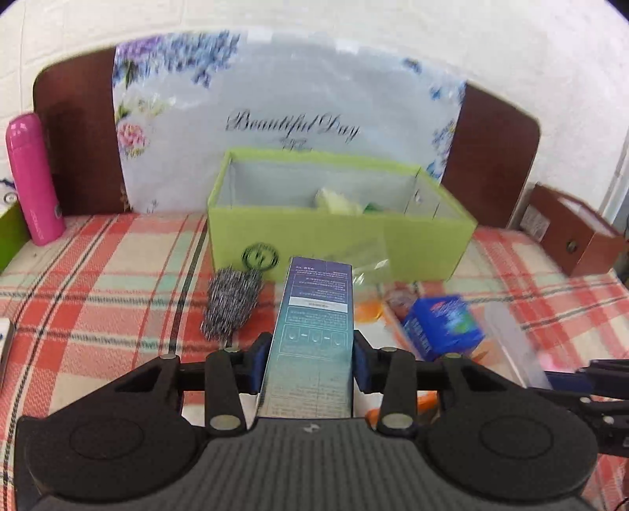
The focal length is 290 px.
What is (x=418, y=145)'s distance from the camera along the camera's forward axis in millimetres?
381

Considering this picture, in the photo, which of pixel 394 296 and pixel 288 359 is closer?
pixel 288 359

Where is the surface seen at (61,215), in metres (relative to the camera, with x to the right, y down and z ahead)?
(-0.389, -0.078, 0.328)

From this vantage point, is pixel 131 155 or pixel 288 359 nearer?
pixel 288 359

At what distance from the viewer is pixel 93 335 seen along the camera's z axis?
0.705 ft

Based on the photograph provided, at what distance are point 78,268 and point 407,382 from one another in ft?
1.203

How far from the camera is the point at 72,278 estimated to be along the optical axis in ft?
0.847

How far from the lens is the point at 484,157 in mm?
403

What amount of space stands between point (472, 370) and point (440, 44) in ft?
1.430

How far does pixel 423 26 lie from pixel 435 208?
0.268 m

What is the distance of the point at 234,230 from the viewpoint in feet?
0.829

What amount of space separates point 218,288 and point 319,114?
0.252 m

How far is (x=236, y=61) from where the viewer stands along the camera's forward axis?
27.8 centimetres

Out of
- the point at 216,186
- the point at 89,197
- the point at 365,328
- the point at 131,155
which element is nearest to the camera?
the point at 365,328

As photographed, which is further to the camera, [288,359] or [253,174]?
[253,174]

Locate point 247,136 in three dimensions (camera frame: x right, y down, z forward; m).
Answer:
(-0.082, -0.167, 0.345)

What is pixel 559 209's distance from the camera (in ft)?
1.326

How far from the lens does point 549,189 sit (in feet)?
1.567

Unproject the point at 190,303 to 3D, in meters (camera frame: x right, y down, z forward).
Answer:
(-0.117, 0.036, 0.267)

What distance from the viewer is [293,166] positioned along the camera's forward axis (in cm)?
37.6

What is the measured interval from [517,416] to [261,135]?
0.378m

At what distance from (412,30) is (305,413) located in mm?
446

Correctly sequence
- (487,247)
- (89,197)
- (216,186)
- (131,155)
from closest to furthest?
(216,186)
(131,155)
(89,197)
(487,247)
